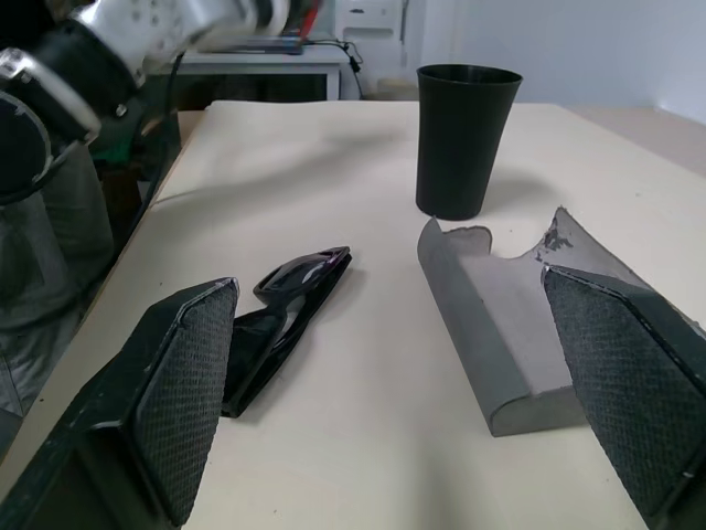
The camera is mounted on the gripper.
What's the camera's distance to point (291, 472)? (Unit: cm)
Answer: roughly 18.8 cm
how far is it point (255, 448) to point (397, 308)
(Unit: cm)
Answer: roughly 12.6 cm
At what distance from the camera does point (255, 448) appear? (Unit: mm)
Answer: roughly 198 mm
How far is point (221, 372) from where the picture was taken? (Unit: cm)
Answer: roughly 8.8 cm
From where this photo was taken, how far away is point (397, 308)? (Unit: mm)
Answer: roughly 283 mm
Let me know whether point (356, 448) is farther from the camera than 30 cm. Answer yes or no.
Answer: no
